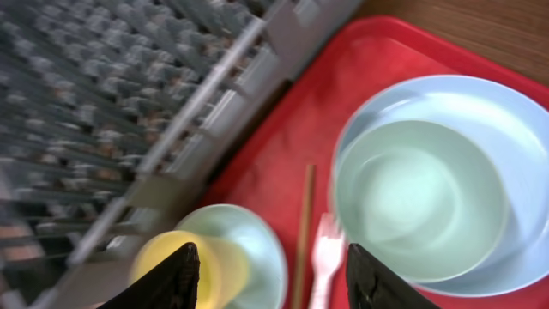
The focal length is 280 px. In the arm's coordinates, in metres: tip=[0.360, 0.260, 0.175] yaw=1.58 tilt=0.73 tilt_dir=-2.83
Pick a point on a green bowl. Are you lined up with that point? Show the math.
Green bowl: pixel (422, 204)
Where the gripper would land if it went straight down: (321, 238)
Offset right in the picture ≈ 0.090 m
Offset up in the picture ≈ 0.029 m
Picture right, in the arm's axes = (cos(yaw), sin(yaw)) = (cos(1.58), sin(1.58)) = (-0.009, 1.000)
Picture up, in the arm's axes = (-sin(yaw), cos(yaw)) = (-1.000, -0.009)
Move = offset right × picture right + offset up × picture up = 0.090 × (-0.009, 1.000) + 0.029 × (-1.000, -0.009) = (-0.030, 0.090) m
Goal = tip + move = (0.360, 0.260) + (-0.030, 0.090) = (0.330, 0.350) m
Length of the move = √((-0.030)² + 0.090²) = 0.095 m
Lined up (within 0.02 m)? 0.095 ≥ 0.02, so no
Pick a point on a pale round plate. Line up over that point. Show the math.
Pale round plate: pixel (226, 221)
Where the gripper would land if it went straight down: (321, 238)
Offset right in the picture ≈ -0.091 m
Offset up in the picture ≈ 0.015 m
Picture right, in the arm's axes = (cos(yaw), sin(yaw)) = (cos(1.58), sin(1.58)) = (-0.009, 1.000)
Picture up, in the arm's axes = (-sin(yaw), cos(yaw)) = (-1.000, -0.009)
Move = offset right × picture right + offset up × picture up = -0.091 × (-0.009, 1.000) + 0.015 × (-1.000, -0.009) = (-0.014, -0.091) m
Goal = tip + move = (0.360, 0.260) + (-0.014, -0.091) = (0.346, 0.169) m
Length of the move = √((-0.014)² + (-0.091)²) = 0.092 m
Lined up before the move (within 0.02 m)? 0.092 ≥ 0.02, so no
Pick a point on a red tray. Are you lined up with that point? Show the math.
Red tray: pixel (382, 52)
Where the gripper would land if it went straight down: (321, 238)
Offset right in the picture ≈ 0.072 m
Offset up in the picture ≈ 0.187 m
Picture right, in the arm's axes = (cos(yaw), sin(yaw)) = (cos(1.58), sin(1.58)) = (-0.009, 1.000)
Picture up, in the arm's axes = (-sin(yaw), cos(yaw)) = (-1.000, -0.009)
Move = offset right × picture right + offset up × picture up = 0.072 × (-0.009, 1.000) + 0.187 × (-1.000, -0.009) = (-0.188, 0.070) m
Goal = tip + move = (0.360, 0.260) + (-0.188, 0.070) = (0.172, 0.330) m
Length of the move = √((-0.188)² + 0.070²) = 0.201 m
Lined up (within 0.02 m)? 0.201 ≥ 0.02, so no
